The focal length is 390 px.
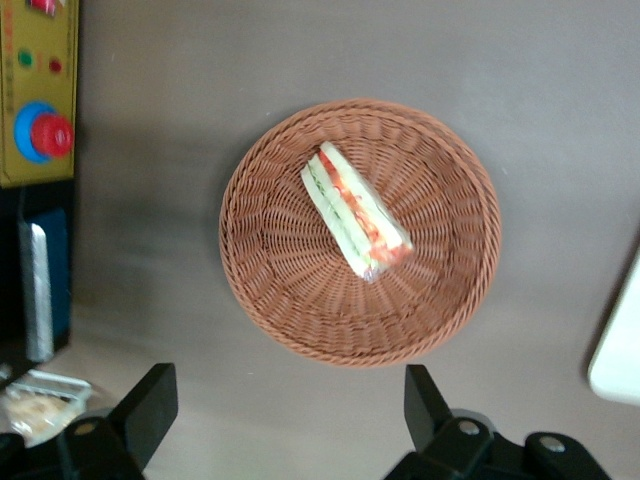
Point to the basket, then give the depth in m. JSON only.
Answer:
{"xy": [271, 271], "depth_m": 0.473}

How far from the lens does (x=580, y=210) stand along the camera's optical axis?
42.9 cm

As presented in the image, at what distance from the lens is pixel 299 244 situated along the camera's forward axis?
0.459 m

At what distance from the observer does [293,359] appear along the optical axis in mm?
524

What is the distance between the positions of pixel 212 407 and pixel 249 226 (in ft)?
0.969

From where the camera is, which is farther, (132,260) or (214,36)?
(132,260)

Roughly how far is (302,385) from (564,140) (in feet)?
1.432

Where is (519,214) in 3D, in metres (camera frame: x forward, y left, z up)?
(0.436, -0.222, 0.035)

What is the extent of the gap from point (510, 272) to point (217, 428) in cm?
46.4

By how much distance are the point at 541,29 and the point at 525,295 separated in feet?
0.943

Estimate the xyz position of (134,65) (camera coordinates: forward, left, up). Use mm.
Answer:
(424, 207, 198)

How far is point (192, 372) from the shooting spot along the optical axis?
0.547m

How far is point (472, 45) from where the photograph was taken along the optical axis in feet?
1.275

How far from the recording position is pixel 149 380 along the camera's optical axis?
0.131 meters

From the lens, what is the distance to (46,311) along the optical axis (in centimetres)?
40.1

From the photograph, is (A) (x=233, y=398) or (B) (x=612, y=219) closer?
(B) (x=612, y=219)

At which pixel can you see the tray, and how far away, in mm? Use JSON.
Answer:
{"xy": [620, 350], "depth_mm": 473}

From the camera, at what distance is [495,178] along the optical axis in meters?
0.427

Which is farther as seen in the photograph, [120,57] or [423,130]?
[120,57]
